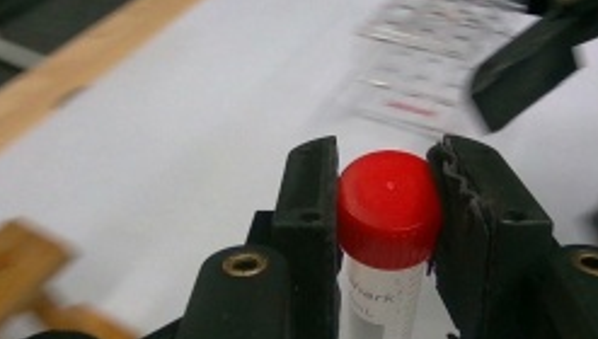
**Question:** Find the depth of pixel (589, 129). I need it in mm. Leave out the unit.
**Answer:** 359

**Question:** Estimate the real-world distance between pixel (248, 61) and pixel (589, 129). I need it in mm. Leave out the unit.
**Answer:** 276

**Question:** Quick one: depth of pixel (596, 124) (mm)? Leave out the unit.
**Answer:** 362

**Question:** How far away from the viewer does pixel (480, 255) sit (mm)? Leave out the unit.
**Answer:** 72

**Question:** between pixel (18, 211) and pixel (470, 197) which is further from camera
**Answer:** pixel (18, 211)

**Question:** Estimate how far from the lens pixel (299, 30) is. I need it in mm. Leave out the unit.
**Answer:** 486

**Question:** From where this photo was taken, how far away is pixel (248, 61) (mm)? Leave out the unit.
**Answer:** 456

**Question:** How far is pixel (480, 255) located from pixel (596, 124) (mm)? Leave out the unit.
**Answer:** 348

